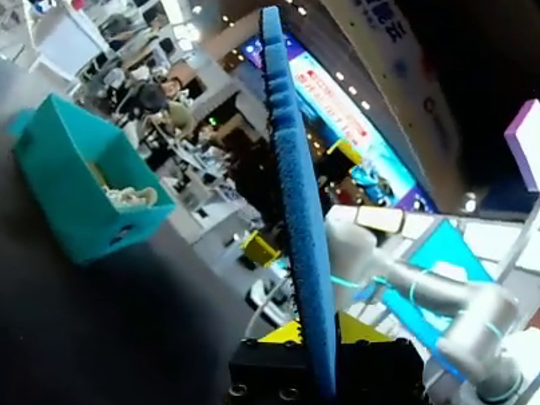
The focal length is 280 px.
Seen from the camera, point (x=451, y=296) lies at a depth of 0.47 m.
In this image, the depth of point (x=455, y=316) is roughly 0.45 m.
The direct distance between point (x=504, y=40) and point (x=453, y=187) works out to 3.60 m.
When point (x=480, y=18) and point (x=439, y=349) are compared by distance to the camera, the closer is point (x=439, y=349).
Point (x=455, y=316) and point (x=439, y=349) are 0.09 m apart.
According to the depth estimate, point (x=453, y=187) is 5.37 m from the camera.
